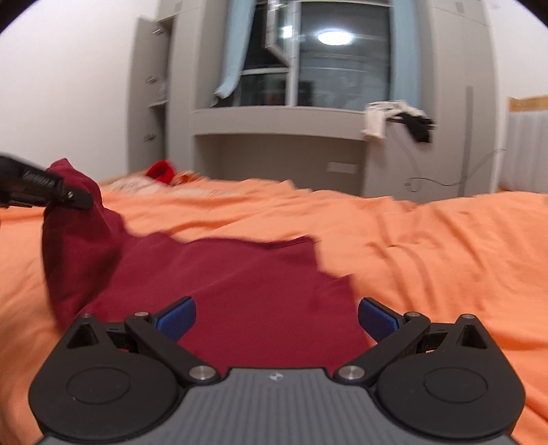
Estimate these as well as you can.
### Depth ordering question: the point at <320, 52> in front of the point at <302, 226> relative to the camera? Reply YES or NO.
NO.

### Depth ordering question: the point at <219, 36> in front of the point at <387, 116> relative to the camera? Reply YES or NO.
NO.

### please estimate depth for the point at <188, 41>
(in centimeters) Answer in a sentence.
The point at <188, 41> has a depth from the camera of 158 centimeters.

